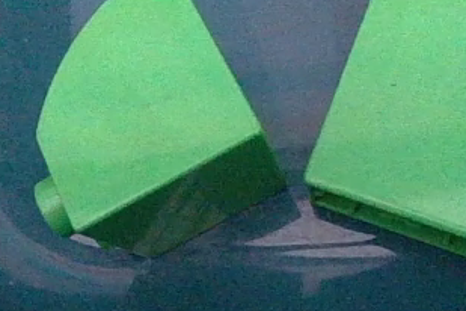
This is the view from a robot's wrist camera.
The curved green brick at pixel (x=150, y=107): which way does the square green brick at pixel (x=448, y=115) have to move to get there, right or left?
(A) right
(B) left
B
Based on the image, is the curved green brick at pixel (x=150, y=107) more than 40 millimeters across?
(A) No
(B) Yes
A
